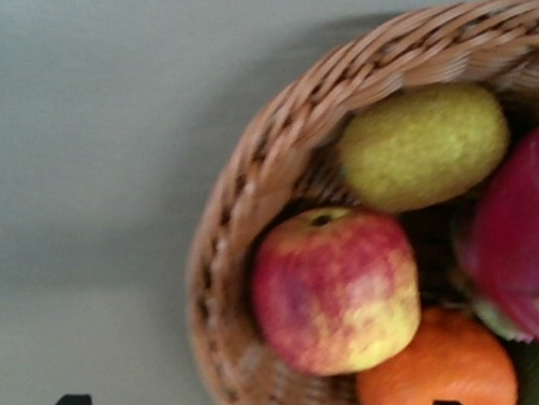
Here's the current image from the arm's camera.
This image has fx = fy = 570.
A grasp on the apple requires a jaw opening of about 6.8 cm.
